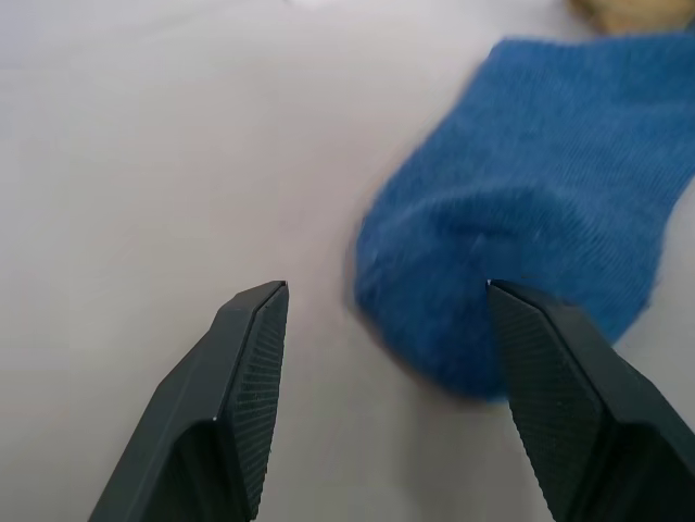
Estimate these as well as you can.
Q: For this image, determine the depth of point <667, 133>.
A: It's roughly 15.0 cm from the lens.
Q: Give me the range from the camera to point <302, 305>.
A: Somewhere near 10.7 cm.
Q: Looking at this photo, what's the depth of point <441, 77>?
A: Point <441, 77> sits about 17.2 cm away.
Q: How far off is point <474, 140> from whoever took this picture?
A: Maybe 14.5 cm.
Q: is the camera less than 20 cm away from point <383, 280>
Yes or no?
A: yes
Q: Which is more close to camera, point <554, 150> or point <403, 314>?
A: Closer: point <403, 314>
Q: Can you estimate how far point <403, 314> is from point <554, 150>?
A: Close to 8.1 cm.
